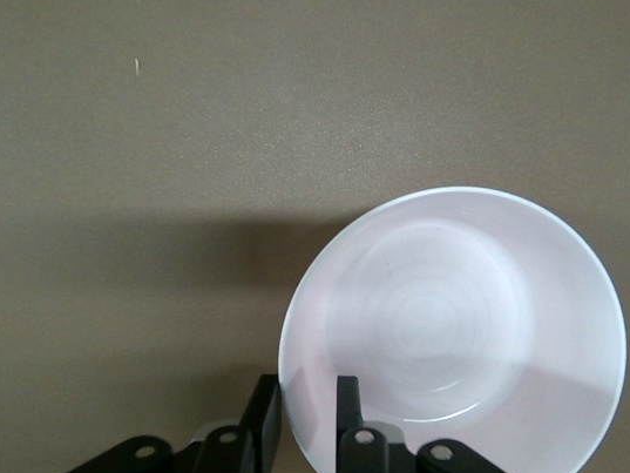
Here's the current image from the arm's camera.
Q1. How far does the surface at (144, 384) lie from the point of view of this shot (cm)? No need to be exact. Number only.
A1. 20

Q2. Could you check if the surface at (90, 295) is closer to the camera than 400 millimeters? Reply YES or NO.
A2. YES.

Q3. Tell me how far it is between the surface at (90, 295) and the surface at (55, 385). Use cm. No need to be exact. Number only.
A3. 4

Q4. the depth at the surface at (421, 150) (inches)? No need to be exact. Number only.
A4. 7

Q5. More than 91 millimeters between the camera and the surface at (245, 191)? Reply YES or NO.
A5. YES.

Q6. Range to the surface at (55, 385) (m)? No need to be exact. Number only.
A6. 0.19

